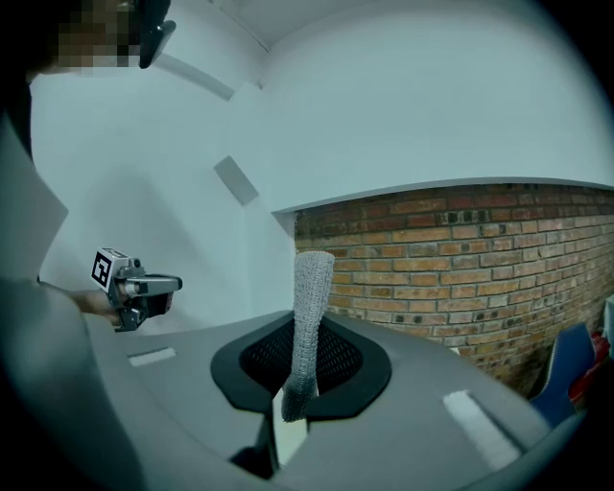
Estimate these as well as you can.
Along the camera's viewing axis, the cloth located at x=309, y=316 is 0.083 m out.
In the real scene, the cloth located at x=309, y=316 and point x=396, y=248 are separated by 0.573 m, point to point.
Measured point to point, point x=255, y=115 and point x=195, y=322 are 1.045 m apart.
Of point x=396, y=248 and point x=357, y=233, the one sitting further away is point x=357, y=233.
The straight-line distance between point x=357, y=233 and point x=409, y=280 is 0.294 m.
The distance between the lens and point x=200, y=288 is 0.489 m.
When point x=255, y=115 and point x=195, y=322 are compared by distance to the camera, the closer is point x=195, y=322.
From the lens, point x=425, y=325 is about 0.459 m away.
